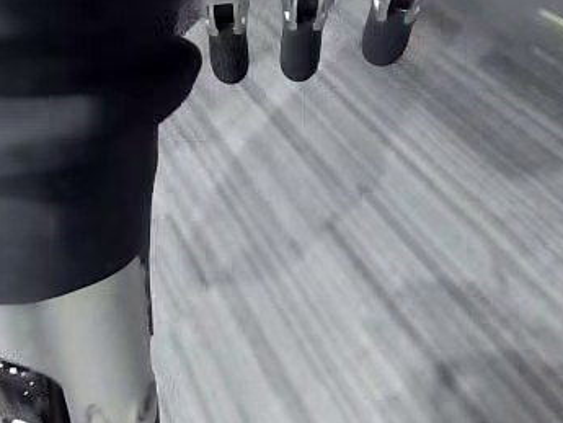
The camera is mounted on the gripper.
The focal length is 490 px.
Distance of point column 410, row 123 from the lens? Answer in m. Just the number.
0.630
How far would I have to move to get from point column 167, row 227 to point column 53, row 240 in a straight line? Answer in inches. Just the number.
31.1
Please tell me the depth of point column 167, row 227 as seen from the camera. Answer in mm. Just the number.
837
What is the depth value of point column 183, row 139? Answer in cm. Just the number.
85.3
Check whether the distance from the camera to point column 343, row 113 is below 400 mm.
Nope
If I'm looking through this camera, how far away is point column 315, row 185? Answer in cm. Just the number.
68.9
